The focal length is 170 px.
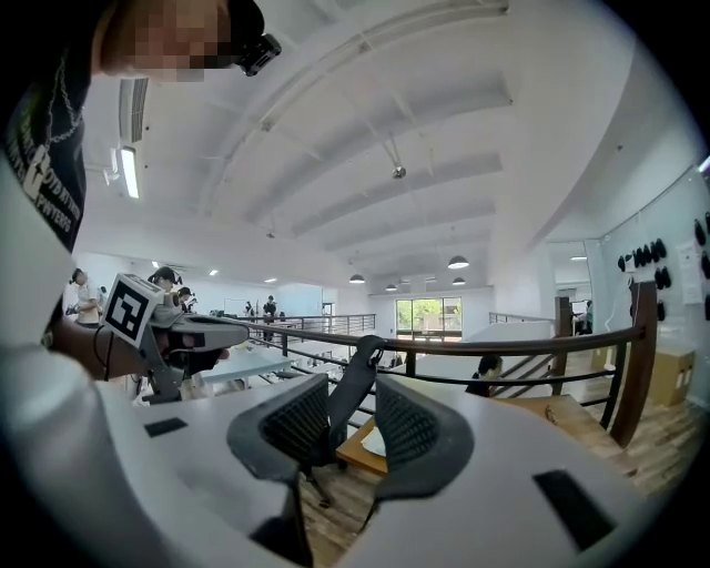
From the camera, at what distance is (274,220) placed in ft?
13.651

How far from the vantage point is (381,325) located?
656.2 centimetres

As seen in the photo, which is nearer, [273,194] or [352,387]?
[352,387]

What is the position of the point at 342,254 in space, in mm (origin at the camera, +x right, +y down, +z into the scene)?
(-482, -1262, 6076)

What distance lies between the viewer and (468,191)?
2954 mm

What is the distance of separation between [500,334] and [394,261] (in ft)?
16.655

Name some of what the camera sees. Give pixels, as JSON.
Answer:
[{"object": "pack", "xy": [374, 443]}]

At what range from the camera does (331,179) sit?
9.628ft

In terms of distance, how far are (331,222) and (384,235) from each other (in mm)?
1582

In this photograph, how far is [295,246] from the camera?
211.42 inches

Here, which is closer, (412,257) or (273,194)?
(273,194)

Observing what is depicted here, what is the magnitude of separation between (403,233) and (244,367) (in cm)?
484.8

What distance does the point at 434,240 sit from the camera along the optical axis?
5044mm

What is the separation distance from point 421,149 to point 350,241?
347.3 cm

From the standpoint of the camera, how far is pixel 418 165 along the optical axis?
2.558 m

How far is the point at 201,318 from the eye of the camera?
193 millimetres

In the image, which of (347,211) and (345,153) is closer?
(345,153)

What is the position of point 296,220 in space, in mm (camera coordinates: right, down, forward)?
(-1644, -1931, 4377)
